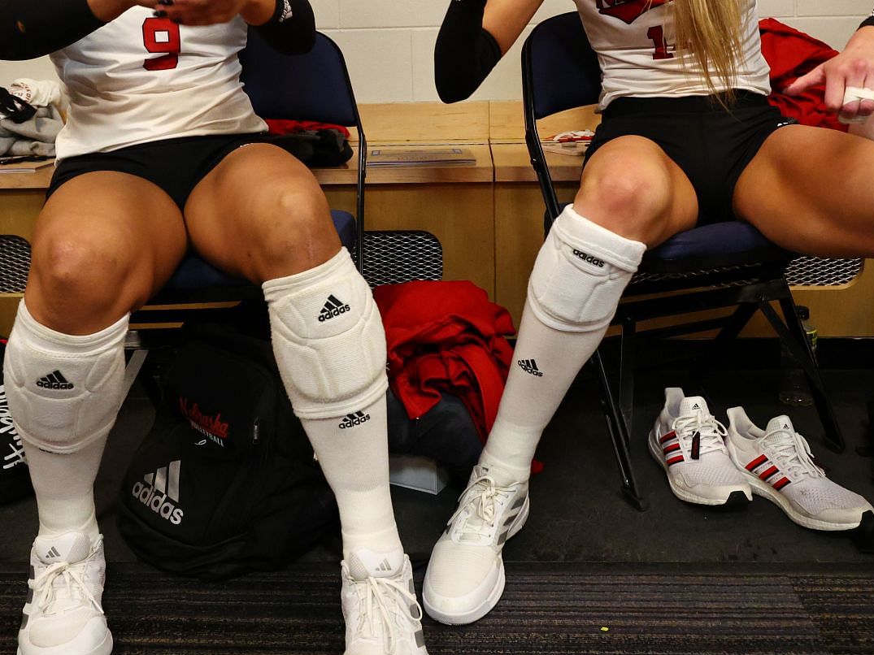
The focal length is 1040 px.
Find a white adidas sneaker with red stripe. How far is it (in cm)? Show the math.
Pixel: (791, 474)
Edge pixels: (727, 419), (856, 527)
Span in pixels = √((856 − 727)² + (527 − 419)²) = 168 px
True span ≈ 24.3 cm
Depth = focal length × true span / span in pixels = 1040 × 24.3 / 168 = 150.4 cm
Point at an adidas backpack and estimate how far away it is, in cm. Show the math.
Pixel: (224, 465)
Edge pixels: (218, 327), (228, 577)
Span in pixels = √((228 − 218)² + (577 − 327)²) = 250 px
True span ≈ 32.3 cm
Depth = focal length × true span / span in pixels = 1040 × 32.3 / 250 = 134.4 cm
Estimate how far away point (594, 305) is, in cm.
128.1
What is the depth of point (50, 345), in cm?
116.0
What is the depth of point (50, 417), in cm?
118.1
